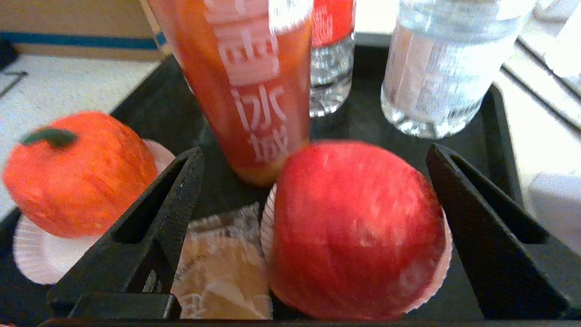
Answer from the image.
[request] how far away is point [259, 161] from the camera in this shot
(A) 0.12 metres (B) 0.19 metres
[reply] B
[request] Tell me how far into the scene the red cup at [254, 81] sits, measured from the camera.
(A) 0.14 metres (B) 0.09 metres (C) 0.22 metres
[reply] A
[request] In this image, which is closer: the green stem at [61, 138] or point [199, 310]?
(A) the green stem at [61, 138] (B) point [199, 310]
[reply] B
[request] How far from the camera would you say point [554, 188] is?
(A) 0.40 metres (B) 0.18 metres
[reply] B
[request] What's the depth of point [217, 239] in this frame?
(A) 0.23 metres (B) 0.11 metres (C) 0.16 metres (D) 0.08 metres
[reply] C
[request] What is the true 3D distance from the red cup at [254, 81] to the green stem at [61, 138]?
(A) 0.12 metres (B) 0.07 metres
[reply] A
[request] Give me the range from the camera to point [541, 63].
(A) 0.28 metres (B) 0.51 metres
[reply] A
[request] So how far away from us is point [245, 96] in this picture?
(A) 0.09 metres (B) 0.05 metres (C) 0.15 metres
[reply] C
